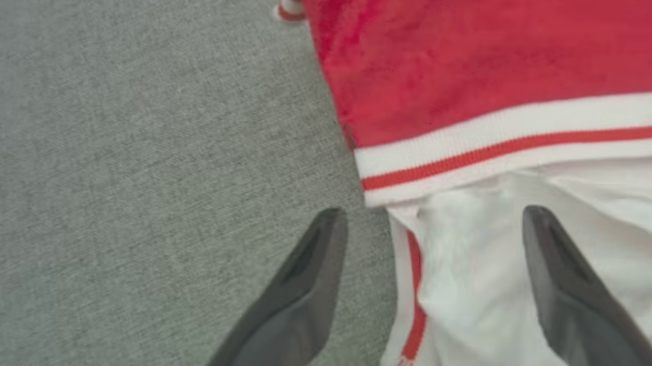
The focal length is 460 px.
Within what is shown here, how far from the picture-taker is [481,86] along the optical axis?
0.113 m

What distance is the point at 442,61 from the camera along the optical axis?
0.115m

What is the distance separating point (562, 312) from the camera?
73 mm

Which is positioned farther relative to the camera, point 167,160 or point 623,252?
point 167,160

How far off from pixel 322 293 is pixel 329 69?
6.3 cm

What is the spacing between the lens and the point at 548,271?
78 millimetres

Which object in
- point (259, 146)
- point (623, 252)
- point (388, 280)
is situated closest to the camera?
point (623, 252)

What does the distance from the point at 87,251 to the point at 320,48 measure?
0.347 ft

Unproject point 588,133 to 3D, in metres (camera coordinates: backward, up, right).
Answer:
(-0.104, 0.013, 0.066)

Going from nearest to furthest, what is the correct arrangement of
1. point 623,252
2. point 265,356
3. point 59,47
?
point 265,356 → point 623,252 → point 59,47

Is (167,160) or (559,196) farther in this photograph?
(167,160)

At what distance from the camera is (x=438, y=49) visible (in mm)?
116

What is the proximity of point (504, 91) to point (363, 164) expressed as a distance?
42 millimetres

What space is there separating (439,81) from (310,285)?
64mm

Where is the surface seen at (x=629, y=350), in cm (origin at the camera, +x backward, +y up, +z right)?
(-6.0, -2.6, 4.5)

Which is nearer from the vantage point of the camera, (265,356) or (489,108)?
(265,356)

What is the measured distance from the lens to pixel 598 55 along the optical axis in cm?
10.8

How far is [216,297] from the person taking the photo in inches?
5.94

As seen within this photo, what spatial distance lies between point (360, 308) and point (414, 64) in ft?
0.244

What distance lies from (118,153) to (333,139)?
0.077 meters

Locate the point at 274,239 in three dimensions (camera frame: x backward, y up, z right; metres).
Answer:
(-0.151, -0.018, -0.016)

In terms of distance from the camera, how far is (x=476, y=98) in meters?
0.113

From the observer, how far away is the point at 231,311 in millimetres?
149
